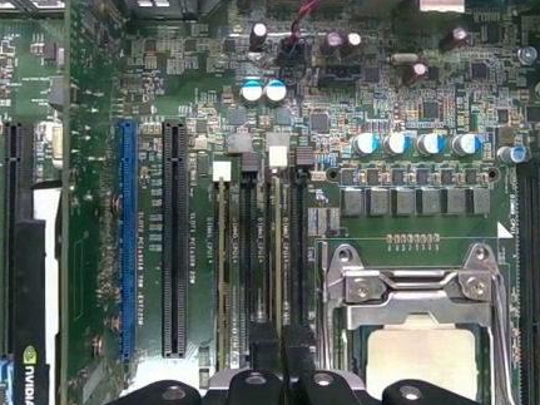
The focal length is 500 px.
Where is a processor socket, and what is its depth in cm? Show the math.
Pixel: (419, 350)
Endpoints: (323, 329), (509, 329)
Size in the image = 509 - 323 = 186 px
Actual size ≈ 7.6 cm
Depth = focal length × actual size / size in the image = 500 × 7.6 / 186 = 20.4 cm
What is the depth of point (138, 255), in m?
0.20
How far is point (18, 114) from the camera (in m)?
0.20
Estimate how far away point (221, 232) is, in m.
0.19
